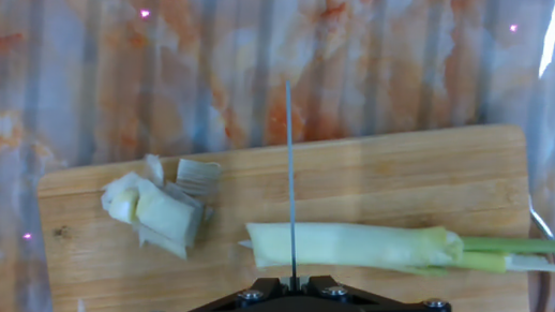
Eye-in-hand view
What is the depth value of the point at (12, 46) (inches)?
about 13.9 inches
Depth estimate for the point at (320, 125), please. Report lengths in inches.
about 13.8 inches
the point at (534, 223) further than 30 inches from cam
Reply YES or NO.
NO
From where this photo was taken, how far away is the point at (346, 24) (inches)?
about 13.7 inches
